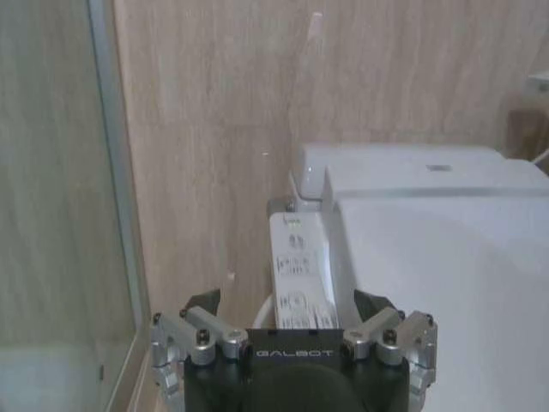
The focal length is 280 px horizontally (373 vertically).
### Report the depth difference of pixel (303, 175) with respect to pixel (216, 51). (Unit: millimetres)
-83mm

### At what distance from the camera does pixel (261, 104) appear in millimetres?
649mm

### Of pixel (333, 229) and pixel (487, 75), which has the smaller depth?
pixel (333, 229)

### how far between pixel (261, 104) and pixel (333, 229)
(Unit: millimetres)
334mm

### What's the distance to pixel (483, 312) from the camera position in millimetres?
313mm

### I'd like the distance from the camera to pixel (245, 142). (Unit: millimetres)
668mm

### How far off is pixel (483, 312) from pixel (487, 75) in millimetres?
583mm

